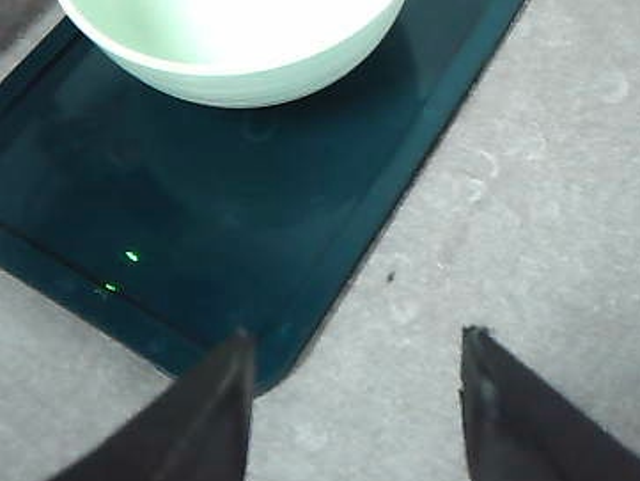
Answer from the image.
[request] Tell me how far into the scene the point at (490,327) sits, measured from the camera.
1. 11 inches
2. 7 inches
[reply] 1
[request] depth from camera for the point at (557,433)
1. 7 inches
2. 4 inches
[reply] 2
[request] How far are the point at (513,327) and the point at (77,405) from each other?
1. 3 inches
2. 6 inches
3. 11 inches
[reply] 2
